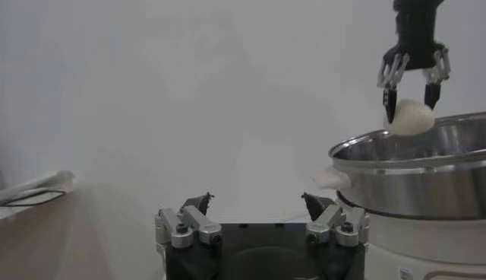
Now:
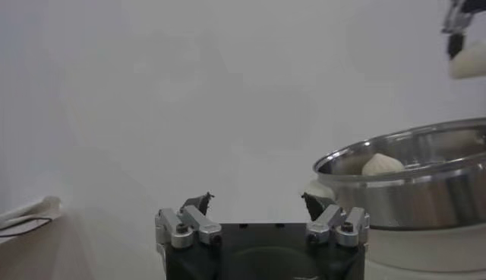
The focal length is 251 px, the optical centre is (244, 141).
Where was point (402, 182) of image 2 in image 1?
[423, 170]
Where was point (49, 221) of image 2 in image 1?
[63, 194]
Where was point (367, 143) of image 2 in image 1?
[385, 132]
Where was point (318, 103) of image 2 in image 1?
[334, 90]
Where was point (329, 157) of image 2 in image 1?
[345, 144]
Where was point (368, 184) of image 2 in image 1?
[386, 171]
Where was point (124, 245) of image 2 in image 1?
[134, 221]
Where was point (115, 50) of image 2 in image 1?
[129, 26]
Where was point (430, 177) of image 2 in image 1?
[453, 167]
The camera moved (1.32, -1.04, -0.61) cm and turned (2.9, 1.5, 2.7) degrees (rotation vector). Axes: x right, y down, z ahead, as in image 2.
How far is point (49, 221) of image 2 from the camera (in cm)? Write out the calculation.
In image 1: (63, 194)
Lens distortion: small
Without the rotation = (63, 194) rotated by (-2.9, -1.5, -2.7) degrees = (53, 218)
Parallax in x = 53 - 49 = 4 px, too small to triangulate
Depth by eye ≈ 55.6 cm
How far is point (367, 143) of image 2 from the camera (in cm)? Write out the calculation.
In image 1: (385, 132)
Lens distortion: small
Without the rotation = (385, 132) rotated by (-2.9, -1.5, -2.7) degrees = (376, 138)
Parallax in x = 376 - 367 = 9 px, too small to triangulate
Depth by eye ≈ 51.7 cm
